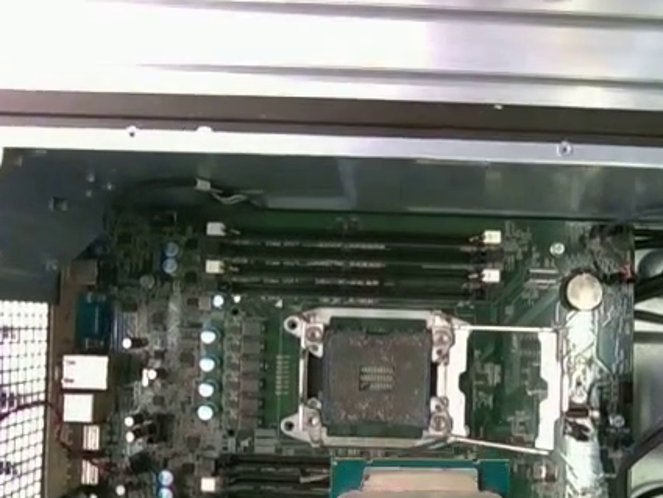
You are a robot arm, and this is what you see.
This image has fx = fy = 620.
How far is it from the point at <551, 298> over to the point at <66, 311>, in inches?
10.2 in
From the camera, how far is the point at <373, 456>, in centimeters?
33.1 cm
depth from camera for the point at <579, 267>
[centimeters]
33.4 cm
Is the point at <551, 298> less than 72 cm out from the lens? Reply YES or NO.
YES
